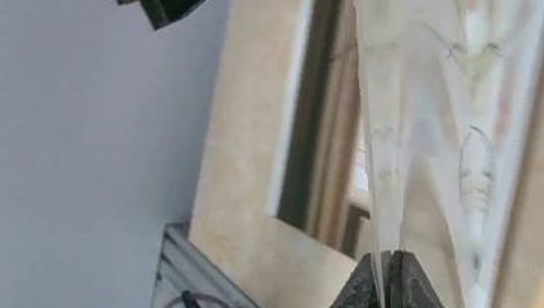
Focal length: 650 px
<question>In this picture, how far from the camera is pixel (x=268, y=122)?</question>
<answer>That's 706 millimeters.</answer>
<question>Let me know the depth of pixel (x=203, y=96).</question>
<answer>That's 868 millimeters.</answer>
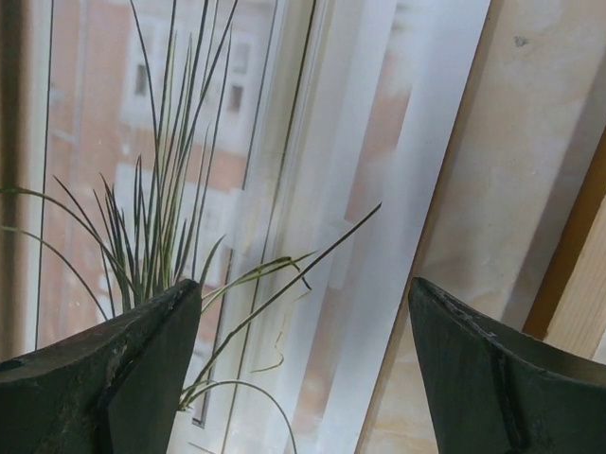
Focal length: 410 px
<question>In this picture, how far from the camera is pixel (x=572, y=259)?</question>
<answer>That's 126 millimeters.</answer>
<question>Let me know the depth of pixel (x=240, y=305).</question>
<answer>That's 170 millimeters.</answer>
